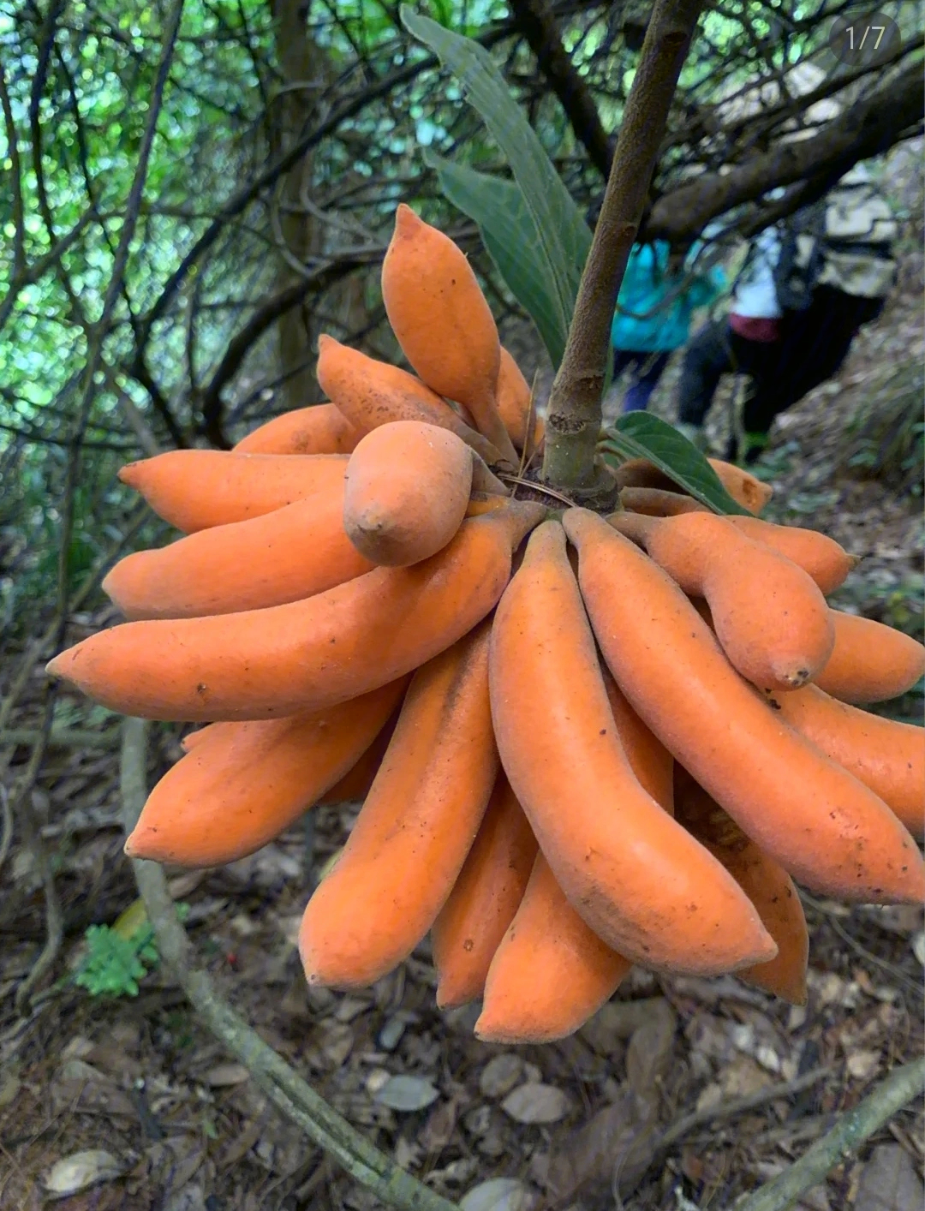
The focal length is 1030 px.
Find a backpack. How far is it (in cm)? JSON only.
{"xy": [838, 246], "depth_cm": 361.4}
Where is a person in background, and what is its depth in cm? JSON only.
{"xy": [793, 310], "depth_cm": 390.4}
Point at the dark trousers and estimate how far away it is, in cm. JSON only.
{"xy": [772, 361], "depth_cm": 422.1}
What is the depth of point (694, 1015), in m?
2.346
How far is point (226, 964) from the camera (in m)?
2.418
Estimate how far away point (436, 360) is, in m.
1.549
